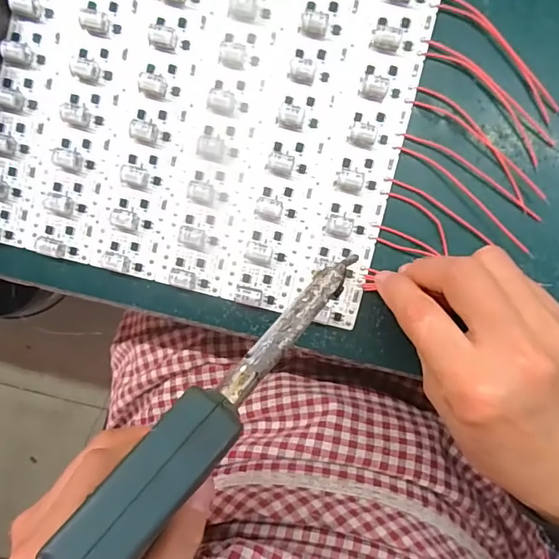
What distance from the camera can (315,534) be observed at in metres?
0.290

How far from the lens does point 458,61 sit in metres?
0.275

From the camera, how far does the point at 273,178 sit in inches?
11.05

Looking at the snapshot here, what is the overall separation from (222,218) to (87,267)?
8.6cm

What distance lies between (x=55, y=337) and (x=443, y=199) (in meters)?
0.976

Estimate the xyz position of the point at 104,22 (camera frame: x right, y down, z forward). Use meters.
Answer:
(-0.098, -0.141, 0.276)

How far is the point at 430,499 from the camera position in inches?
12.56

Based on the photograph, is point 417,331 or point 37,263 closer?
point 417,331

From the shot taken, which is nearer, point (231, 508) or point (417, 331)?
point (417, 331)

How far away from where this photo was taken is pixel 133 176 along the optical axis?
27.4 centimetres

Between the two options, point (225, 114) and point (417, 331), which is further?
point (225, 114)

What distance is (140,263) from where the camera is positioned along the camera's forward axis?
287mm

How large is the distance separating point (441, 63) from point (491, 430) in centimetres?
19.4

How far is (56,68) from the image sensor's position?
28.3cm

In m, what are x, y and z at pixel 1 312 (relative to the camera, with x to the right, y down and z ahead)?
(-0.489, 0.060, 0.848)

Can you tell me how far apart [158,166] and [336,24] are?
12.5 cm

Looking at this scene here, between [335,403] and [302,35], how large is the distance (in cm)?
23.1

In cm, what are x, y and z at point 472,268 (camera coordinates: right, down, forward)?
(8.7, -0.4, 22.2)

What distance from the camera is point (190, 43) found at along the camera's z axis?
0.912 feet

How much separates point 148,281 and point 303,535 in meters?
0.179

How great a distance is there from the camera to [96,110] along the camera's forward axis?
28.2 cm
